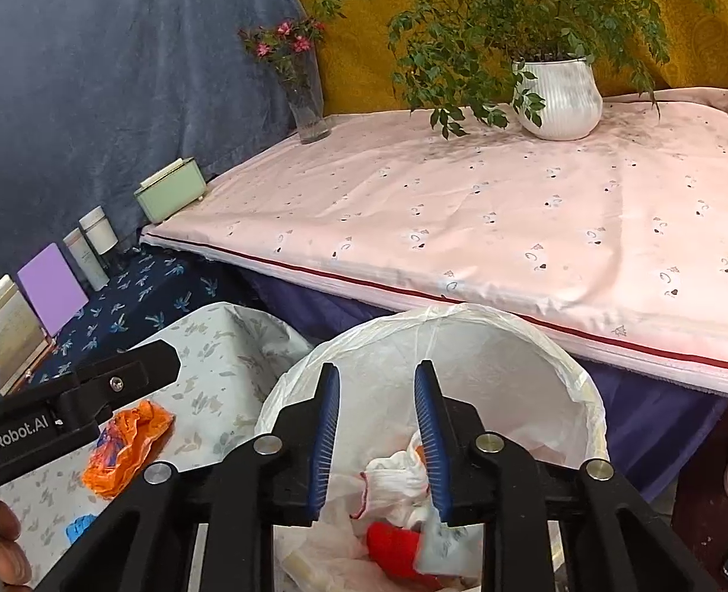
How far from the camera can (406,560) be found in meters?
0.268

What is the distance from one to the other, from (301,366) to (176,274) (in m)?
0.591

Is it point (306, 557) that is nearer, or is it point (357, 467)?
point (306, 557)

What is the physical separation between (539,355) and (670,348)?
0.104 m

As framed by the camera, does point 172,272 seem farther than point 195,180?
No

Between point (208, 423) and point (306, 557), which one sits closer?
point (306, 557)

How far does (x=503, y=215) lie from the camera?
373 millimetres

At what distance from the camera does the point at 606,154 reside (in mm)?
419

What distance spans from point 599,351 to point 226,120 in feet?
3.834

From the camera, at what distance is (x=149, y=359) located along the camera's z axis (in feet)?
0.415

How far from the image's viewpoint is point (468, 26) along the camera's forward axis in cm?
47.0

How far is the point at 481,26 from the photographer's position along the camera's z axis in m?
0.427

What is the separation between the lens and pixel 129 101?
0.786 metres

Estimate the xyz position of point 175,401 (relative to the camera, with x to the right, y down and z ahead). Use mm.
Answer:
(-205, 115, 349)

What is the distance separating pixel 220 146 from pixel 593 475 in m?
1.227

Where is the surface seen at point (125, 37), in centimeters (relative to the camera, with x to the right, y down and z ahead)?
(-70.0, -73.2, 68.9)

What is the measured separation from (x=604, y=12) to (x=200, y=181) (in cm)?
96.5

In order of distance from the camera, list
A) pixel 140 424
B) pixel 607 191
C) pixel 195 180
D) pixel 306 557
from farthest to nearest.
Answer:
1. pixel 195 180
2. pixel 607 191
3. pixel 140 424
4. pixel 306 557

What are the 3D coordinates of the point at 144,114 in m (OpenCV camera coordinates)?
(-0.647, -0.519, 0.836)

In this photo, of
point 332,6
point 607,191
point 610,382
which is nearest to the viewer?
point 610,382

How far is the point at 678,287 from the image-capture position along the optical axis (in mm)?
209

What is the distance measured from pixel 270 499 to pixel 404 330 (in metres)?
0.266

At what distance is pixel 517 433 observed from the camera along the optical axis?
13.13 inches
